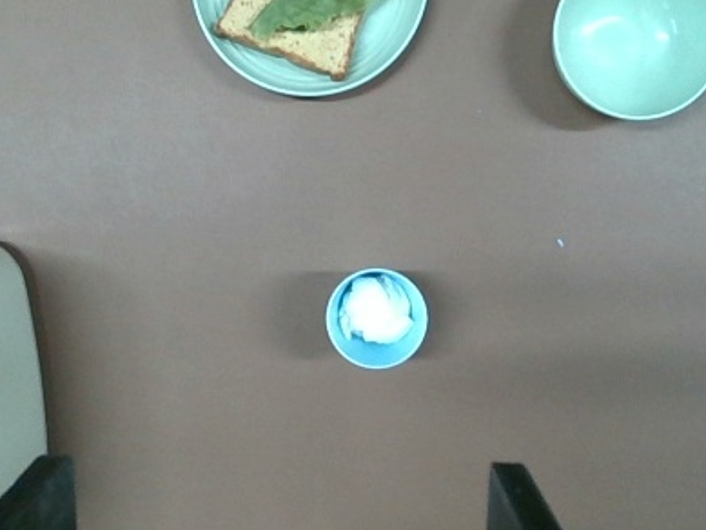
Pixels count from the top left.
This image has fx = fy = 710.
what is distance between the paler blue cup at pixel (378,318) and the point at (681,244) 27.2 cm
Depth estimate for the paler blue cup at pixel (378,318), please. 60.5 cm
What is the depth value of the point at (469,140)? 61.1 cm
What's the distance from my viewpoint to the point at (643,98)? 58.6 cm
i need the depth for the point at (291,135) 61.0 cm
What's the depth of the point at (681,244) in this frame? 62.0 cm
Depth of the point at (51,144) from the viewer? 60.9 cm
